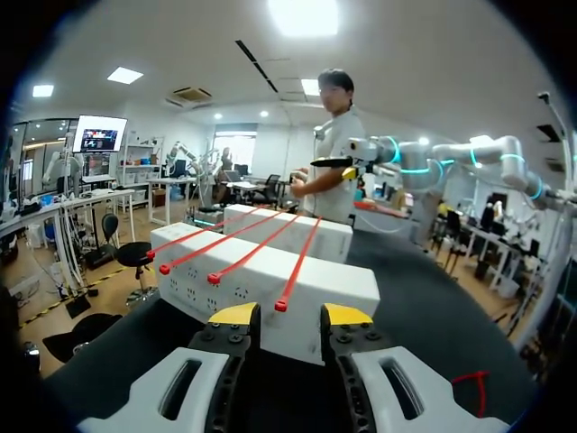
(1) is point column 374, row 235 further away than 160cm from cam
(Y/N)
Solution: N
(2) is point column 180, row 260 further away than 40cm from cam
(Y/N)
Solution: N
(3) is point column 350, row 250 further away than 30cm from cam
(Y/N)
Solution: Y
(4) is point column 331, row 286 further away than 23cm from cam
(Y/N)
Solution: N
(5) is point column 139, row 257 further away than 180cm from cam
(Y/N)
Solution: N
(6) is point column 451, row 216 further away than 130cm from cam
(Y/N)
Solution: Y
